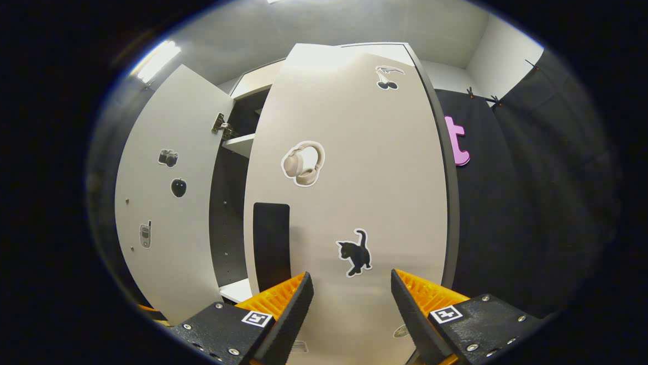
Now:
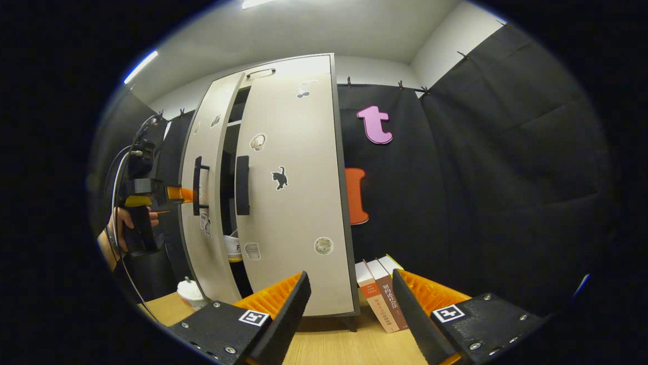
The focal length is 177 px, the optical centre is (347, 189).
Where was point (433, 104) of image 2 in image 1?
[507, 118]
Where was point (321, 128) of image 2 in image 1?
[426, 151]
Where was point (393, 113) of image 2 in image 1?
[468, 126]
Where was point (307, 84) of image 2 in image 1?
[388, 71]
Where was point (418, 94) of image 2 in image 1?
[489, 105]
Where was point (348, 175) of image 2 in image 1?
hidden
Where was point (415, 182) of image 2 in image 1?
[493, 215]
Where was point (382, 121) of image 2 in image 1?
[458, 136]
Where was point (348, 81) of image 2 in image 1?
hidden
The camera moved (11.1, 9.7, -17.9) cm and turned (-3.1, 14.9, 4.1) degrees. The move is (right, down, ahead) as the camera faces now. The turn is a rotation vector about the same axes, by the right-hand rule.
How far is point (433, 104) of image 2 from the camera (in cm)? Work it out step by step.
Same point in image 1: (507, 118)
Lens distortion: too large to triangulate
Estimated depth ≈ 93.9 cm
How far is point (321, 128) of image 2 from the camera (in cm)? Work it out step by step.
Same point in image 1: (426, 151)
Lens distortion: too large to triangulate
Estimated depth ≈ 42.1 cm
